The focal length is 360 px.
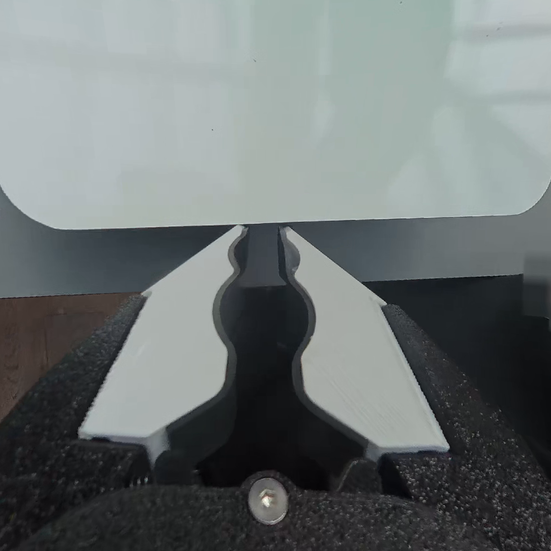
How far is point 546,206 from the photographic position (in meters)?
0.249

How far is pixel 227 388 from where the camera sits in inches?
2.85

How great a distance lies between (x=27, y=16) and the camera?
0.344 ft

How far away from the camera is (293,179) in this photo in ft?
0.449

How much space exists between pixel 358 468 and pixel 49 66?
0.451 ft

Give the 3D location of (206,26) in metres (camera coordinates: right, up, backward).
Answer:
(-0.023, 0.084, -0.118)

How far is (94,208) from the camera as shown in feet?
0.396

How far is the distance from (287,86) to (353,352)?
0.323 ft

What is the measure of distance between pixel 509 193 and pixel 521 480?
140mm

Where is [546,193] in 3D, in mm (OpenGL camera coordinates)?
(179, 55, -247)

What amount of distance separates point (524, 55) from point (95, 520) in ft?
0.665

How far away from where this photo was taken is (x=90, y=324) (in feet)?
2.831

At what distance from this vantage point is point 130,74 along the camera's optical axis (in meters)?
0.115

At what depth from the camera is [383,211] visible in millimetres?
150

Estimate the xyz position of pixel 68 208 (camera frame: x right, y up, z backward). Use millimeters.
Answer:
(-70, 23, -119)

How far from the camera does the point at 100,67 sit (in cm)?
11.3
